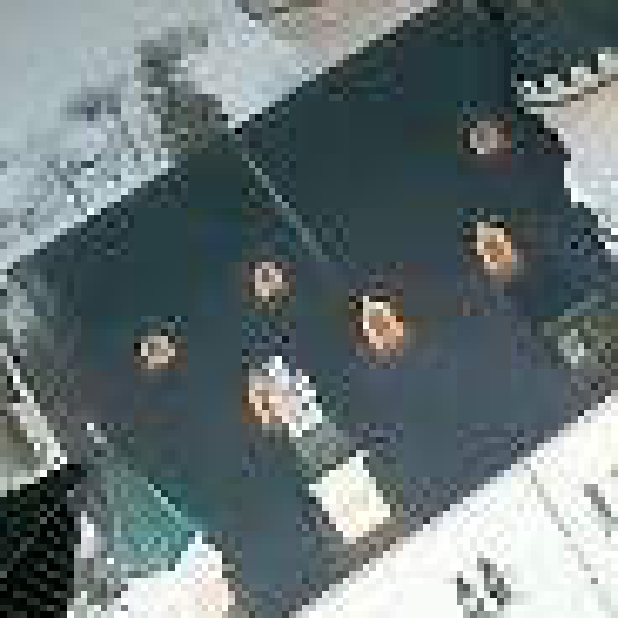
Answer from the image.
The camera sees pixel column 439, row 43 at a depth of 19.4 inches.
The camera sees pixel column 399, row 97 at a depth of 19.3 inches.
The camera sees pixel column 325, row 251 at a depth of 18.9 inches.
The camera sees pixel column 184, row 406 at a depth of 18.6 inches.
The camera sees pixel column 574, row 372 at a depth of 17.9 inches.
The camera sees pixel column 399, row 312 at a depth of 18.5 inches.
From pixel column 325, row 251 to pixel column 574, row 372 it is 3.2 inches.
